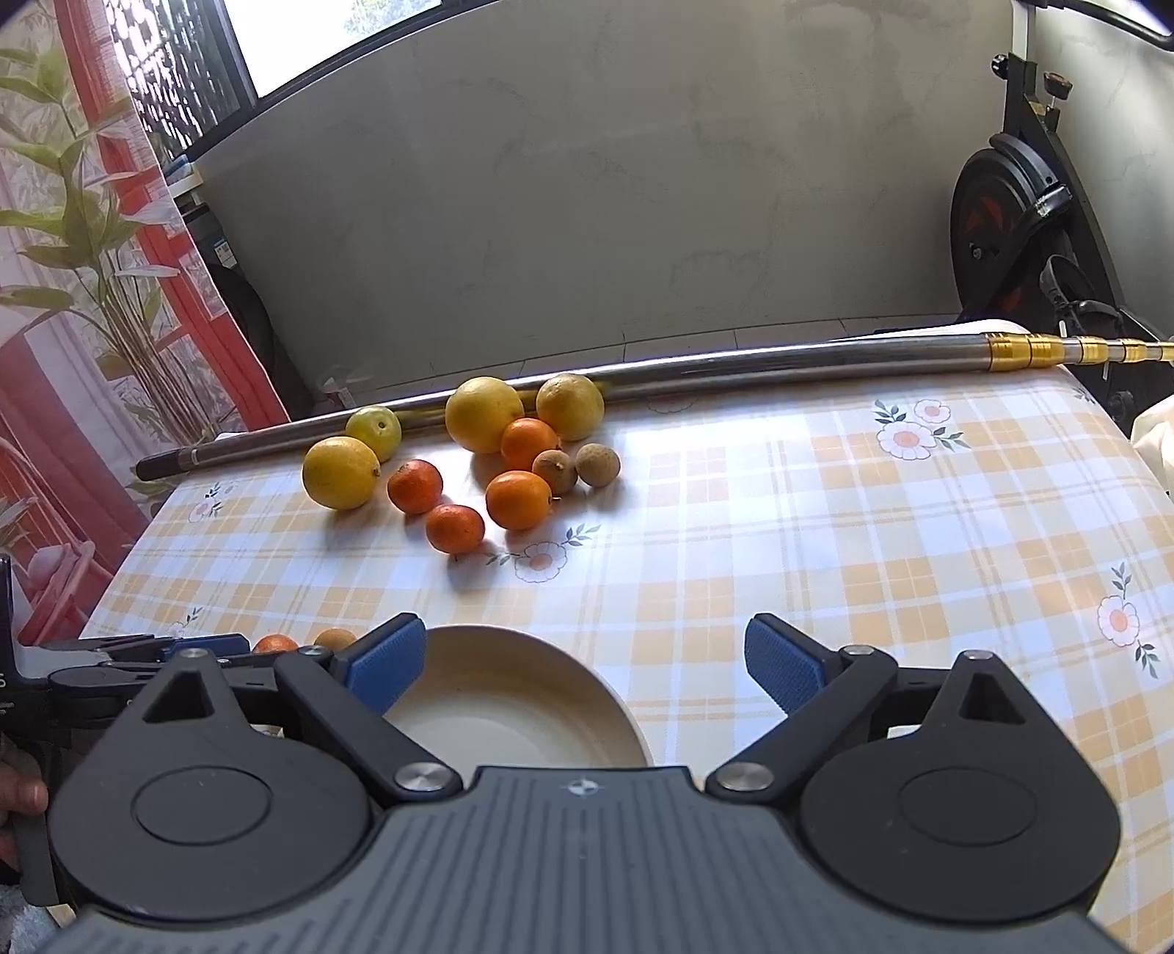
Prompt: Moving sideways at a steady speed, the lemon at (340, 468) would exit the picture quickest by heading which way, left or right?
Response: left

Prompt: If you counted objects on each side of the photo's vertical midline, which side's count, right or left, would leave out the lemon?
Response: right

